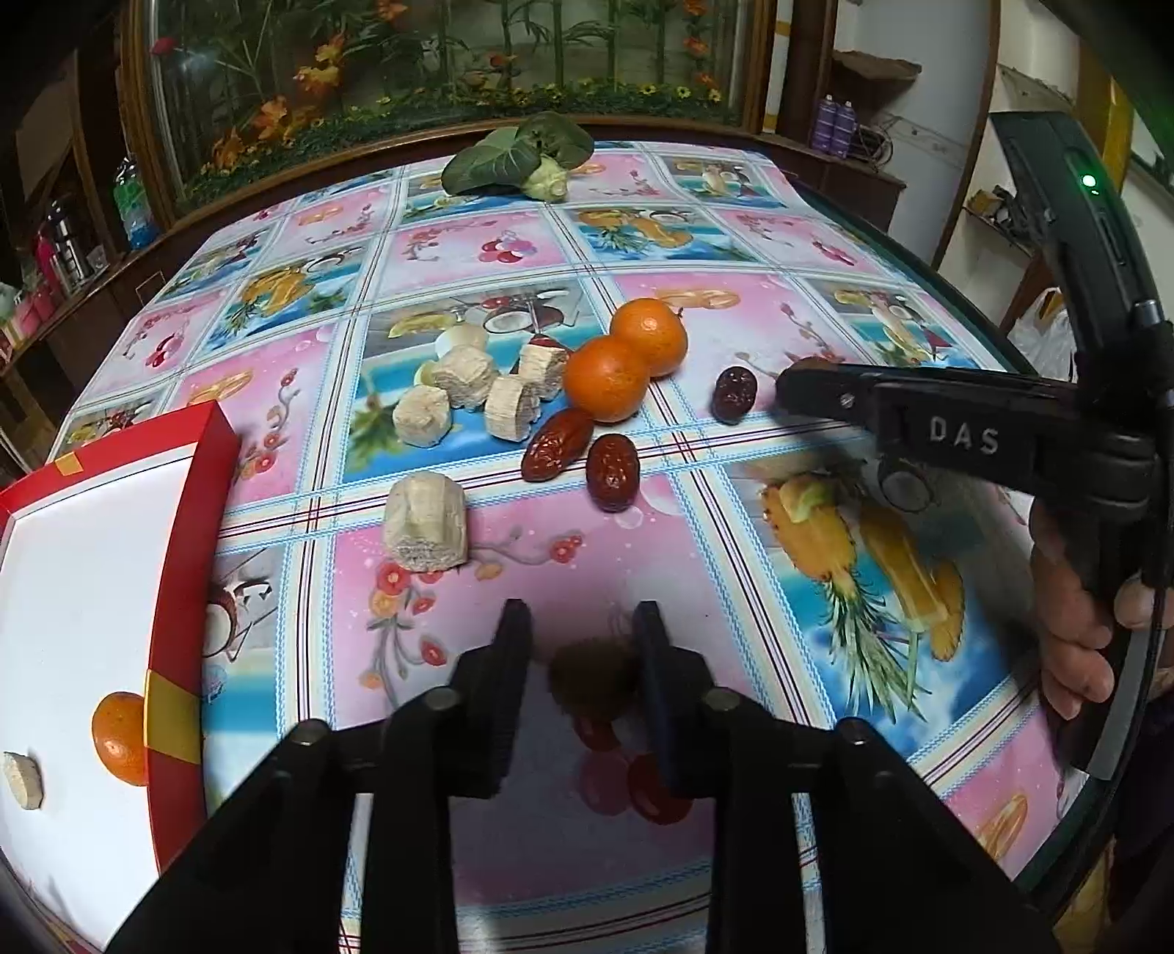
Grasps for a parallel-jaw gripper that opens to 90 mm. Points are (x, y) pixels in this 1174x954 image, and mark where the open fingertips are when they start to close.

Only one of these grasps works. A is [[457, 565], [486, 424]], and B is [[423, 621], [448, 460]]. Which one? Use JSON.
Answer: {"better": "B", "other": "blocked"}

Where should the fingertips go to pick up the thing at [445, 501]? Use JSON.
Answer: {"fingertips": [[365, 535], [506, 529]]}

